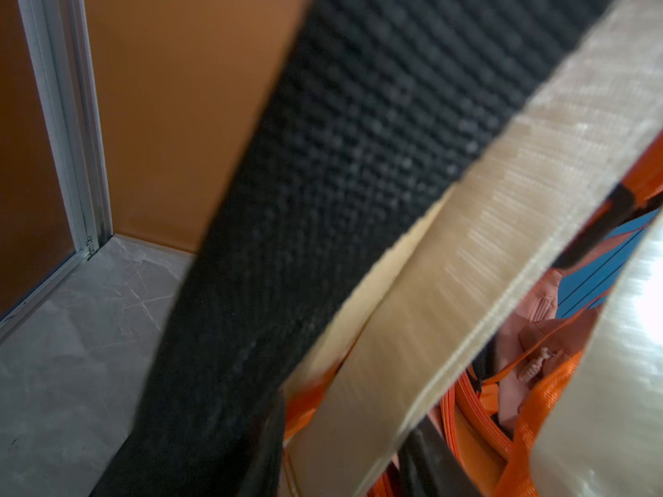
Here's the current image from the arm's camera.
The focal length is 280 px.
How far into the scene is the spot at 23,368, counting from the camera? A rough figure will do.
33 cm or so.
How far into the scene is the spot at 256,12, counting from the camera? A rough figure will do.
34 cm or so.
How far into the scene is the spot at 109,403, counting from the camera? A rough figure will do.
33 cm or so.
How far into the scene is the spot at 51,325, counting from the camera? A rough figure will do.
37 cm or so.
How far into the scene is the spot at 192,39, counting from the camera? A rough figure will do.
35 cm or so.
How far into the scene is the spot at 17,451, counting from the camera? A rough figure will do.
28 cm or so.
